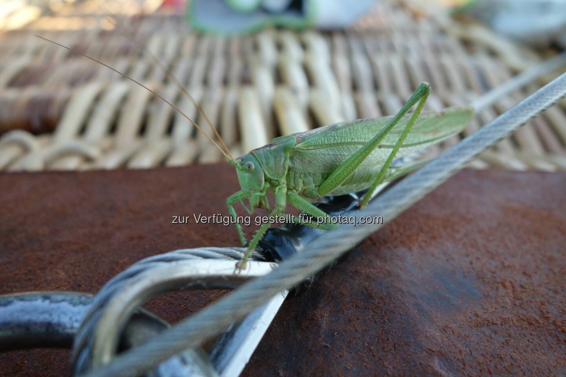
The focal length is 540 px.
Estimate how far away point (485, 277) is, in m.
0.099
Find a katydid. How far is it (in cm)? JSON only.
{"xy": [328, 159], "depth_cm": 10.9}
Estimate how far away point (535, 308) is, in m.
0.092
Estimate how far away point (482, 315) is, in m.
0.090
